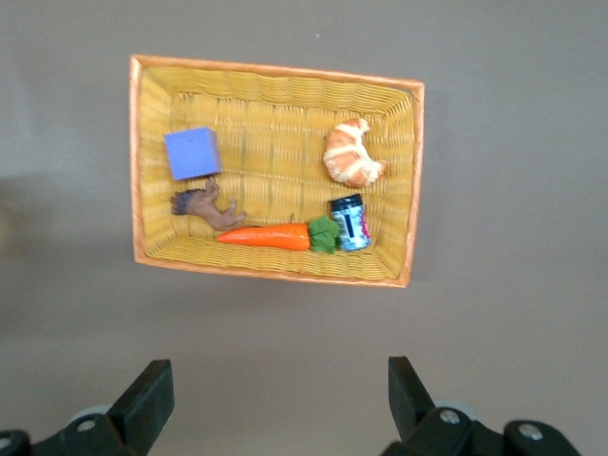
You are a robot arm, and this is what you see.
1. Looking at this photo, is the yellow basket seen at (275, 68) or the spot at pixel (60, 306) farther from where the picture was taken?
the spot at pixel (60, 306)
2. Estimate the distance between the camera and the spot at pixel (285, 298).
58.1 cm
3. Tell me if the spot at pixel (582, 163) is beyond 27 cm from the camera. Return a boolean.
true
4. Estimate the camera's range to the spot at pixel (442, 187).
55.9 cm
5. From this vantage point, how far off is the spot at pixel (292, 161)?
55.2 cm
6. Determine whether the spot at pixel (349, 206) is located at a distance greater than 30 cm from the camera. Return a boolean.
true
